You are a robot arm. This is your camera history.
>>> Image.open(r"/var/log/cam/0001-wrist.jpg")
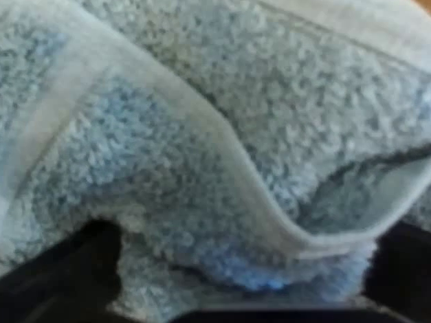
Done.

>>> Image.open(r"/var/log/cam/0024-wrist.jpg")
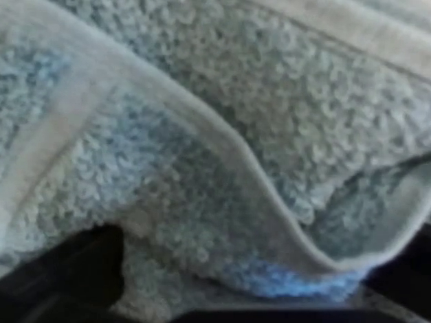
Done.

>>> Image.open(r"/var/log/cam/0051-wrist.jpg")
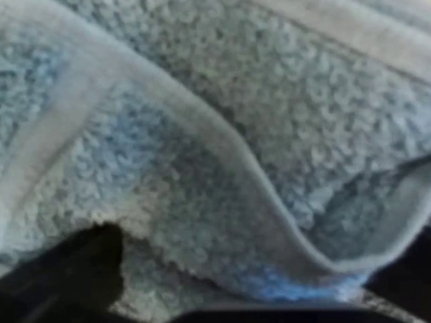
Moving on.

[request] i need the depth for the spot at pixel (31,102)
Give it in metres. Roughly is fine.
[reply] 0.11
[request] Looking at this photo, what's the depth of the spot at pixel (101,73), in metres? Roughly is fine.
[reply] 0.11
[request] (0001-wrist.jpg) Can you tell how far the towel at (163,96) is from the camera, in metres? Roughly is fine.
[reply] 0.12
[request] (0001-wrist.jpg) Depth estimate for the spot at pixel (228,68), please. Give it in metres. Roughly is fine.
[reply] 0.12
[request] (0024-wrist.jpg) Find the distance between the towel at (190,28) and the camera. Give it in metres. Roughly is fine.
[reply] 0.11
